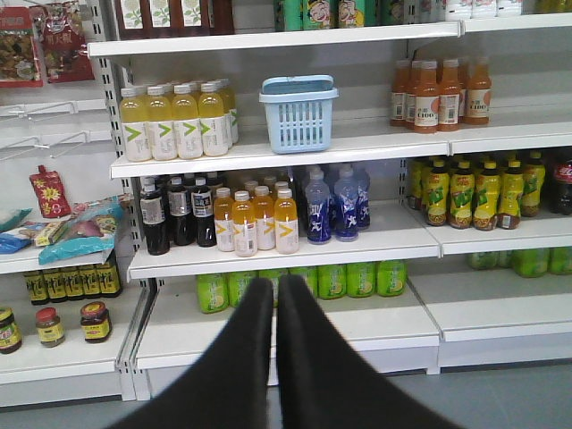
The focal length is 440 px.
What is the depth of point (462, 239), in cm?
128.8
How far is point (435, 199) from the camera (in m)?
1.355
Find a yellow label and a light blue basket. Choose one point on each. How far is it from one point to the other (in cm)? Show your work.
Yellow label: at (96, 331), depth ≈ 131.3 cm
Light blue basket: at (297, 102), depth ≈ 108.5 cm
Difference across the image ≈ 85.7 cm
Depth difference = 131.3 − 108.5 = 22.8 cm
Total distance = √(difference across the image² + depth difference²) = √(85.7² + 22.8²) = 88.7 cm
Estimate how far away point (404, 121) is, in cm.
137.3
